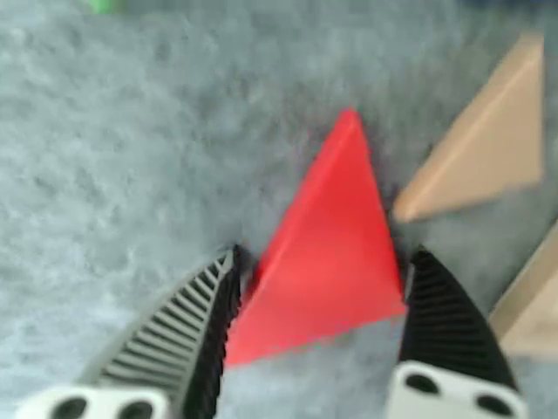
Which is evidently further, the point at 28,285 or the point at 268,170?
the point at 28,285

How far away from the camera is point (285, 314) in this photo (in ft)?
0.392

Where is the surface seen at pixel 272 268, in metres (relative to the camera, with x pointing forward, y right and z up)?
(0.110, 0.000, -0.017)

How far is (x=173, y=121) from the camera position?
0.302ft

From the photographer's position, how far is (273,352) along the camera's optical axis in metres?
0.128

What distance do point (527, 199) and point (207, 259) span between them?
0.296 ft

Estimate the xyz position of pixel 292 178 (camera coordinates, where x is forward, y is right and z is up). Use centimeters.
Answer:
(10.3, 0.6, 0.7)

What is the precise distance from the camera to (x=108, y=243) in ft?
0.376

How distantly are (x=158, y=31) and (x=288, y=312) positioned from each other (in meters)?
0.082

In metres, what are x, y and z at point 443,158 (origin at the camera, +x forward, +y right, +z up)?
(0.096, 0.042, 0.012)

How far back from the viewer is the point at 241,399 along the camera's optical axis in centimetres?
16.6

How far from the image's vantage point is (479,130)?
9.0 cm

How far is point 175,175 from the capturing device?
0.101 m

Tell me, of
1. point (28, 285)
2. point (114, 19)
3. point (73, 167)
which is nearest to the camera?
point (114, 19)

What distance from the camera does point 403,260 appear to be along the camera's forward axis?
4.74 inches

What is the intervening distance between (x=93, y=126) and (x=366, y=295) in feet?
0.285

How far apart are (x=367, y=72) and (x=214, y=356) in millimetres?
73

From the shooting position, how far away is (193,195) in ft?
0.345

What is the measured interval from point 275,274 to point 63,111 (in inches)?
2.62

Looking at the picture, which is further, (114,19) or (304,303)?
(304,303)

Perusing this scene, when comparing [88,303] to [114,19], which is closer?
[114,19]

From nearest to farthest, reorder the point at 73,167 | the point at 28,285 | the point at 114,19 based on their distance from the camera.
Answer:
the point at 114,19, the point at 73,167, the point at 28,285
